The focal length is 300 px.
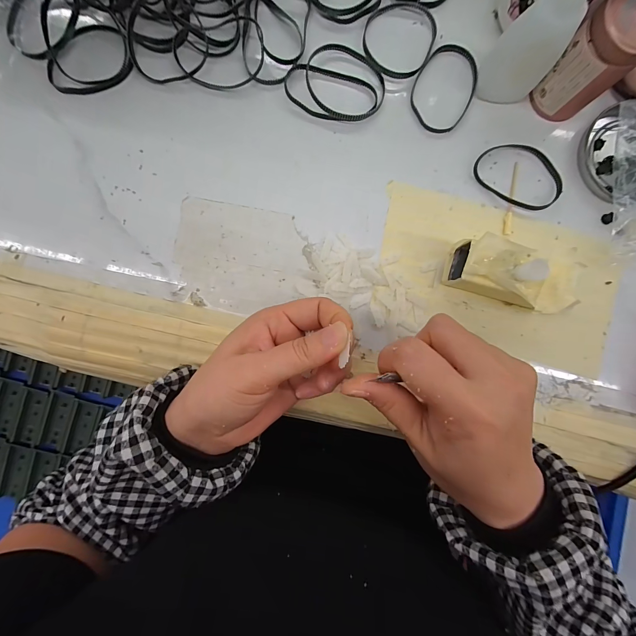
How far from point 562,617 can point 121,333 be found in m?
0.367

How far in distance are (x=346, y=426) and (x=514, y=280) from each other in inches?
6.52

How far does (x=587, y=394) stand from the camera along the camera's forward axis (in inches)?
9.62

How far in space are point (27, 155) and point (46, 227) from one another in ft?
0.195

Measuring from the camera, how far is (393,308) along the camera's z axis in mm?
240

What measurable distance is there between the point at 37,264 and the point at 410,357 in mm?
293

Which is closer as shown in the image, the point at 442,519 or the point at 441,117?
the point at 442,519

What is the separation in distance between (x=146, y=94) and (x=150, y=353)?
0.207m

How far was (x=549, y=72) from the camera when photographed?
221mm

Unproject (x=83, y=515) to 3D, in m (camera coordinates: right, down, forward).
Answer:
(-0.182, 0.153, 0.233)

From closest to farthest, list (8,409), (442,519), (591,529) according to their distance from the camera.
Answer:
(591,529) → (442,519) → (8,409)

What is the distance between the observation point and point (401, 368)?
14.7 cm

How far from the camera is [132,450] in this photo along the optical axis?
0.166 m

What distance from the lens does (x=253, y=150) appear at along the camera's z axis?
9.57 inches

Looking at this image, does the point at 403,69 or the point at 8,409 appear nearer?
the point at 403,69

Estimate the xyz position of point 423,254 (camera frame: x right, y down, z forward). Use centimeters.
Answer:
(8.5, -5.1, 24.3)

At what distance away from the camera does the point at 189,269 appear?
243mm

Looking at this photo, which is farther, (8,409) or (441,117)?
(8,409)

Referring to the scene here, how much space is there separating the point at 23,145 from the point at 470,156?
0.360 meters

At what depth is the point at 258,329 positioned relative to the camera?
0.619ft

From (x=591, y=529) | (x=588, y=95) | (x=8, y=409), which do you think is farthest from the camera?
(x=8, y=409)

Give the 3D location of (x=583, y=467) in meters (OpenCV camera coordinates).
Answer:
(0.216, 0.122, 0.245)

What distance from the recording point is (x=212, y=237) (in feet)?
0.790
